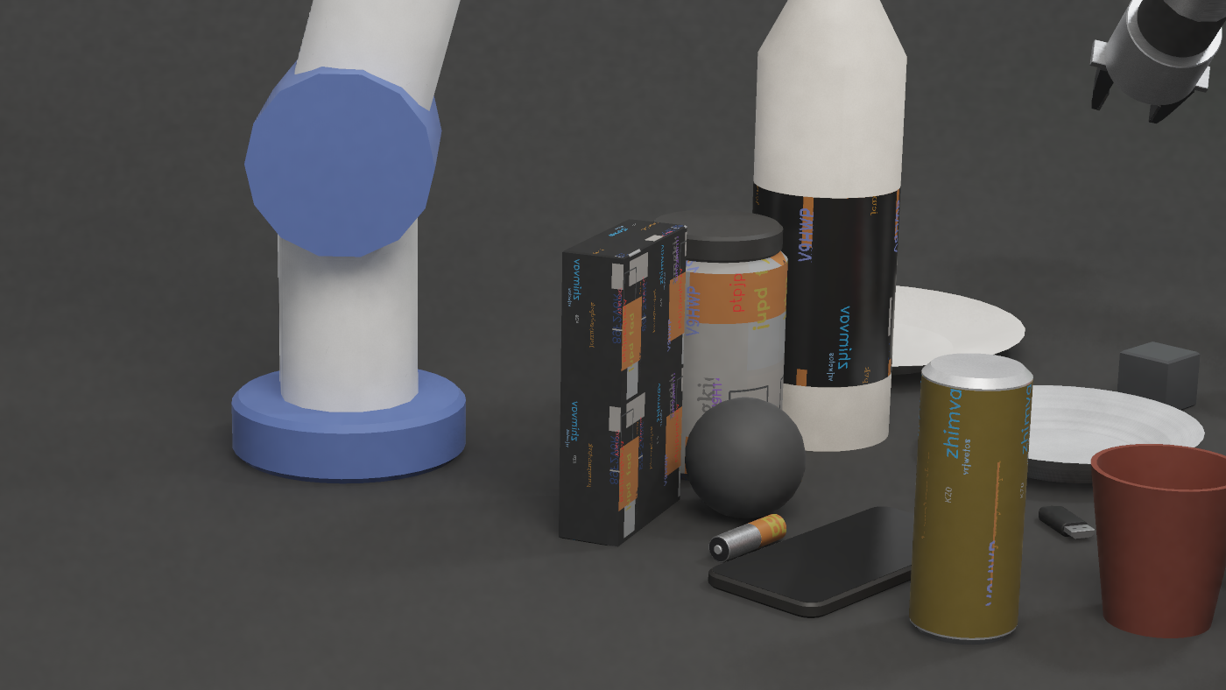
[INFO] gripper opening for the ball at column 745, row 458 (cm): 7
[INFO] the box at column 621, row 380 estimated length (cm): 17
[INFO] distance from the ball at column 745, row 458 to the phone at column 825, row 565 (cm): 9
